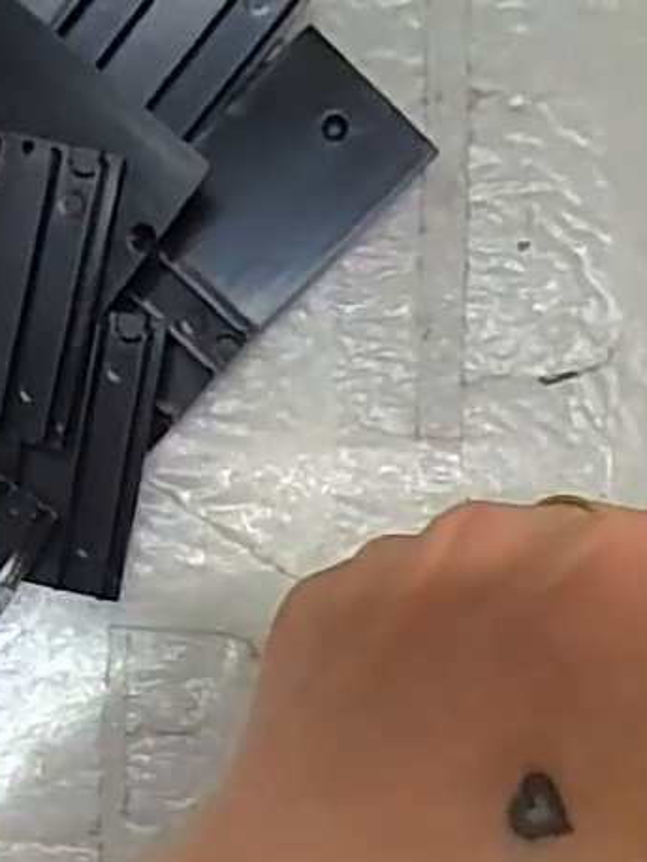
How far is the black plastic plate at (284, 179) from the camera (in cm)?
21.3
